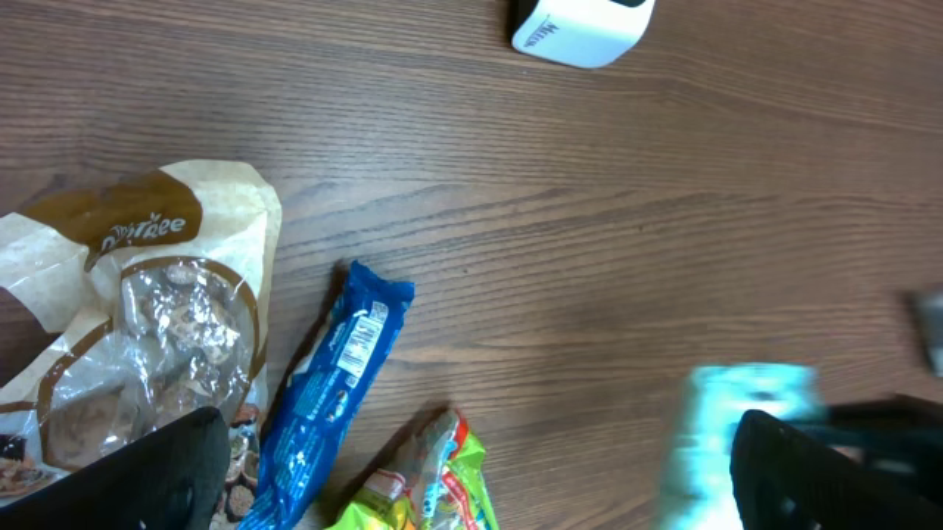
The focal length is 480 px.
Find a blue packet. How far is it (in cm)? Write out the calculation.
Position in the image: (332, 377)
Opposite edges: (286, 386), (352, 418)
Span in pixels = √((352 - 286)² + (418 - 386)²) = 73 px
True span ≈ 4.6 cm
Depth = focal length × true span / span in pixels = 480 × 4.6 / 73 = 30.2 cm
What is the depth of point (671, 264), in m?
0.444
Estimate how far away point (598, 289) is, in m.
0.414
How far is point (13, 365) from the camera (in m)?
0.261
